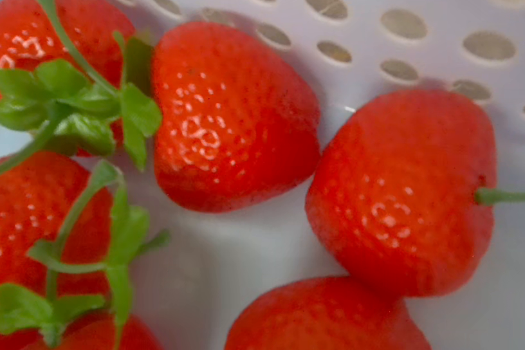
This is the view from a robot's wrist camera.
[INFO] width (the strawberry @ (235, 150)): 3.3 cm
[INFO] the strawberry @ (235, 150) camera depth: 8.6 cm
